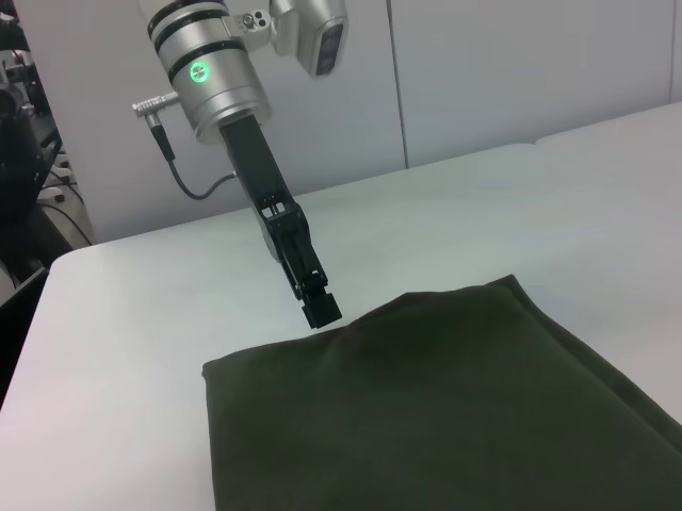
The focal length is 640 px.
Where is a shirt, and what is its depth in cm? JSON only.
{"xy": [448, 405], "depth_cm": 37.7}
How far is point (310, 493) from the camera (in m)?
0.334
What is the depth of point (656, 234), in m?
0.541
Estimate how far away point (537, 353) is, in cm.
40.6
